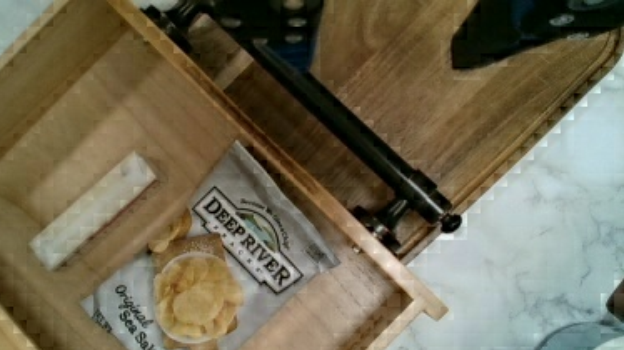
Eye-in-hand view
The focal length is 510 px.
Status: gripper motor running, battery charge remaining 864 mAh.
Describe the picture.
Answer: A light wooden drawer with a black bar handle holds a bag of Deep River sea salt chips and a pale block, beside a wooden board on a marbled white surface.
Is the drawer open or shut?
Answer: Open
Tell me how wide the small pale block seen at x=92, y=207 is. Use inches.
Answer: Probably around 1 inch.
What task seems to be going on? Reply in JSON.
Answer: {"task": "putting items into or taking items out of a drawer"}
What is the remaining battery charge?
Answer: 864 mAh
